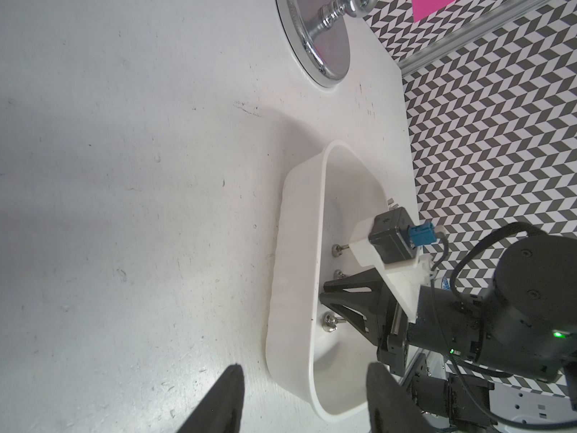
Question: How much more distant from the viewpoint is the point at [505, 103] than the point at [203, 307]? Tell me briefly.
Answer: Approximately 42.4 centimetres.

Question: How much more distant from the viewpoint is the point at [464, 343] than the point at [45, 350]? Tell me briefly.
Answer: Approximately 8.5 centimetres.

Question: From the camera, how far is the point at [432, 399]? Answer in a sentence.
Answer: The point at [432, 399] sits about 42.7 centimetres away.

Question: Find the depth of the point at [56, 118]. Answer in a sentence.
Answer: The depth is 13.8 centimetres.

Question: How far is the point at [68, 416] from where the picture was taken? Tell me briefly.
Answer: Maybe 12.4 centimetres.

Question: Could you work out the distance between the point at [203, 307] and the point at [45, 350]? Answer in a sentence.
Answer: I get 8.8 centimetres.

